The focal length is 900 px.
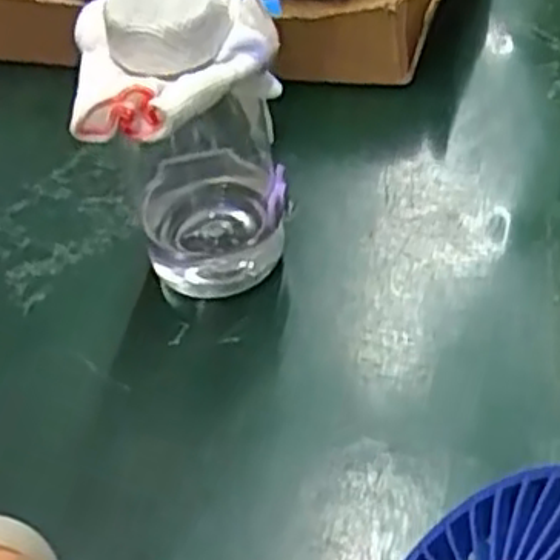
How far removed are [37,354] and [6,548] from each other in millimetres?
120

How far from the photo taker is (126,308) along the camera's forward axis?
1.393 feet

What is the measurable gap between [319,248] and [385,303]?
4.8cm

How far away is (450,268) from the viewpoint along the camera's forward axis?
42.0 centimetres

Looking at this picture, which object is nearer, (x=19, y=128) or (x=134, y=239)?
(x=134, y=239)

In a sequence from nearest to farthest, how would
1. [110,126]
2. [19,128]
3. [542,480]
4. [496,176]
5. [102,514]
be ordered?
[542,480] → [110,126] → [102,514] → [496,176] → [19,128]

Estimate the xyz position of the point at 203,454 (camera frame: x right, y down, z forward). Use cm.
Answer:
(-3.1, 7.2, 38.3)

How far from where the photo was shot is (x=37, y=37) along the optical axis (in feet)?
1.668

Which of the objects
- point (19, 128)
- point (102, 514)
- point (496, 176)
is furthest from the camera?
point (19, 128)

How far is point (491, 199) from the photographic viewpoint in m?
0.445

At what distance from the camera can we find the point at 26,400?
40.4 centimetres

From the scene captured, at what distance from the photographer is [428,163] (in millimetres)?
470

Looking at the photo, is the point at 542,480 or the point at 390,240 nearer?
the point at 542,480

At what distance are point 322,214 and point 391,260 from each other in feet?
0.159

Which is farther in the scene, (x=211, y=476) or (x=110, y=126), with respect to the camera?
(x=211, y=476)

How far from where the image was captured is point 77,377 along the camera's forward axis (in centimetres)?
40.8

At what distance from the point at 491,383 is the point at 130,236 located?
0.623ft

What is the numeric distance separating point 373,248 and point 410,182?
0.153 feet

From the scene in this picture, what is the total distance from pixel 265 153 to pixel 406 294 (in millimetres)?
92

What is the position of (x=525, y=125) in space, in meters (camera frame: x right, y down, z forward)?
(0.132, -0.083, 0.472)

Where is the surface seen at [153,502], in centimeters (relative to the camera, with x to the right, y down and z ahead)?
(-5.0, 8.8, 37.1)

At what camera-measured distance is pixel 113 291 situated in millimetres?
433

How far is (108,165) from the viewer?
1.591 ft
